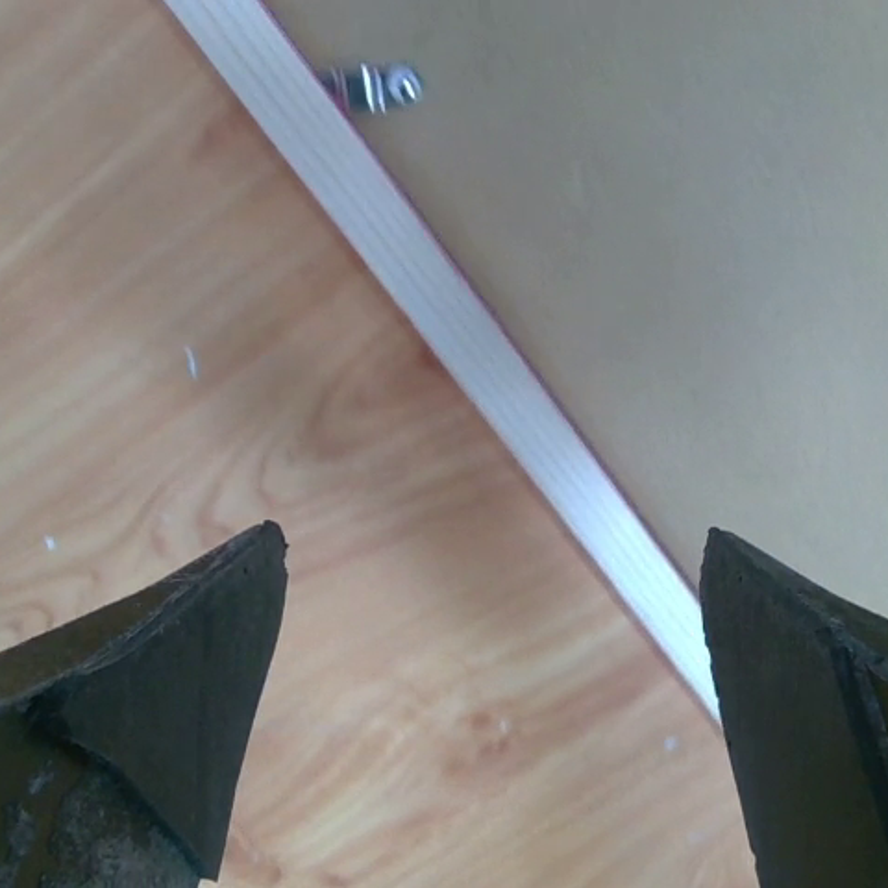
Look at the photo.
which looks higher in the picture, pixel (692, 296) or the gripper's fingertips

pixel (692, 296)

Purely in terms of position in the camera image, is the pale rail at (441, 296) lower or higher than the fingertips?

higher

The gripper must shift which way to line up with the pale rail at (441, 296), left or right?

left

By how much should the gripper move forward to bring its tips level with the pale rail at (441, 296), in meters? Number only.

0.055

